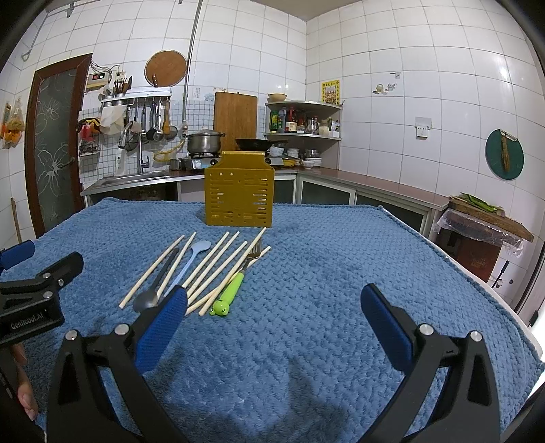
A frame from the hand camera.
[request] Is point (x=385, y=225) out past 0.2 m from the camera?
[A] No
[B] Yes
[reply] B
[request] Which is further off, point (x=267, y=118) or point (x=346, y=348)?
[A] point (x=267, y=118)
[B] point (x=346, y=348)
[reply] A
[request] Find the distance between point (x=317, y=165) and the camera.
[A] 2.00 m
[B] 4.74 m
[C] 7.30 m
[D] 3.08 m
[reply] A
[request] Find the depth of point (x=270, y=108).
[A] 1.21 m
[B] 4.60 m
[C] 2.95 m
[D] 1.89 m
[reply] D
